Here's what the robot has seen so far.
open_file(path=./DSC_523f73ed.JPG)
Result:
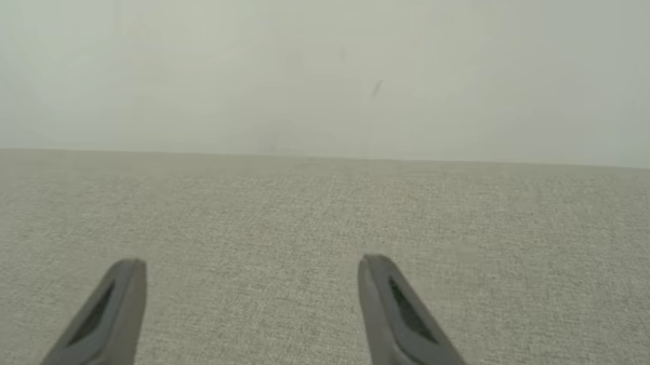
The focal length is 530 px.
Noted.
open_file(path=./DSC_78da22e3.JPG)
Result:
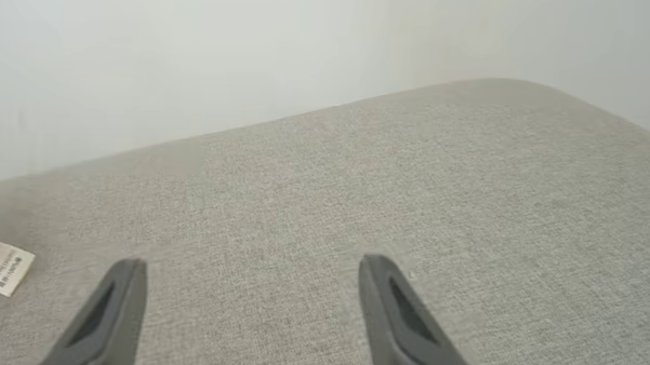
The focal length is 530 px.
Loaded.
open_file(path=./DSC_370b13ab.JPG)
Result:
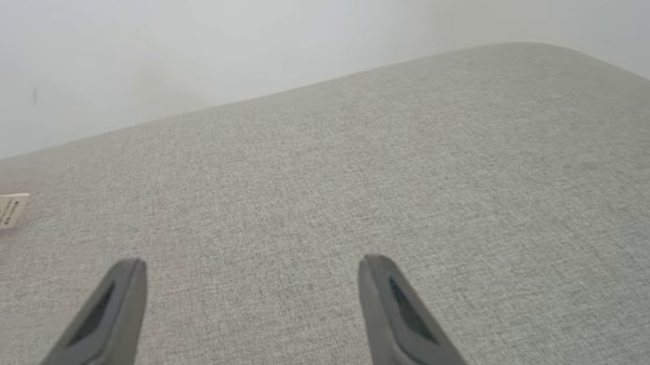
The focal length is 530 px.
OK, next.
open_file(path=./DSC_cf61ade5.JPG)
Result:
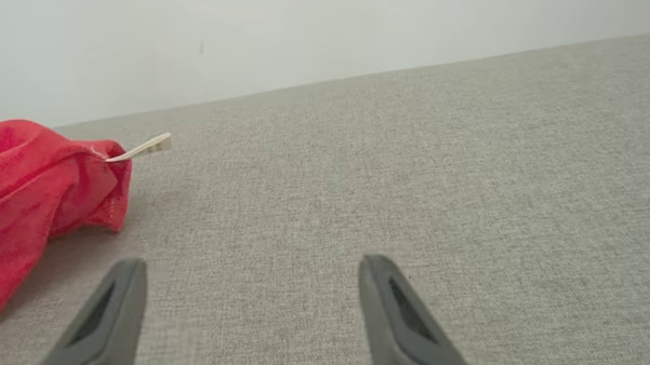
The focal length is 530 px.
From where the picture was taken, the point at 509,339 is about 17.8 cm away.
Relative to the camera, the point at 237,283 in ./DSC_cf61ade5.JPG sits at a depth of 21.7 cm.
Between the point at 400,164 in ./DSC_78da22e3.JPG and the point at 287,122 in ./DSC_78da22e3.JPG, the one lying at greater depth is the point at 287,122 in ./DSC_78da22e3.JPG.
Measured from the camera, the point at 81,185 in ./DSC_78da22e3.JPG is 37.3 cm away.
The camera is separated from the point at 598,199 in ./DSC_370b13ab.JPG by 25.4 cm.
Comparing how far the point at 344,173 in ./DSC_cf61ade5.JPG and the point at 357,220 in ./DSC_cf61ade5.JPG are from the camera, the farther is the point at 344,173 in ./DSC_cf61ade5.JPG.
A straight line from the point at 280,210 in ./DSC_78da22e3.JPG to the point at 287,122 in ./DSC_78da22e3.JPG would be 15.7 cm long.
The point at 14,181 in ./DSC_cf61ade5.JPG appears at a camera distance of 20.6 cm.
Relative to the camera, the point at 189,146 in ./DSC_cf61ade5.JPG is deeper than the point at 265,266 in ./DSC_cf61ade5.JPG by 11.9 cm.
